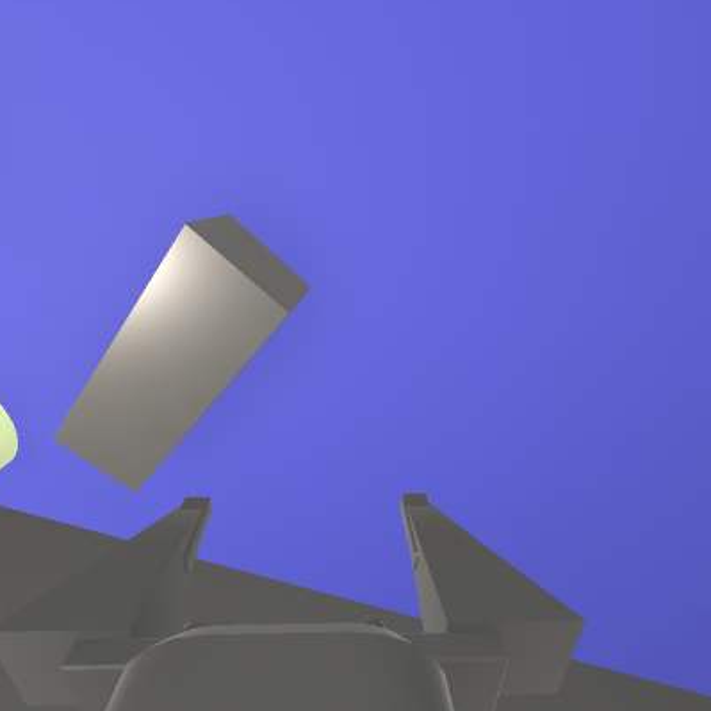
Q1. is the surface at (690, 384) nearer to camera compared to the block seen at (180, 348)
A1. No

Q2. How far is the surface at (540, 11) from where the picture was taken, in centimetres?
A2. 15.5

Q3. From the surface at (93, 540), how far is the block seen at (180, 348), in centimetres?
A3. 52.9

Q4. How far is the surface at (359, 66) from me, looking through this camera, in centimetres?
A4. 16.6

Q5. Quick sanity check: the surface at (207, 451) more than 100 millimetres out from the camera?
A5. Yes

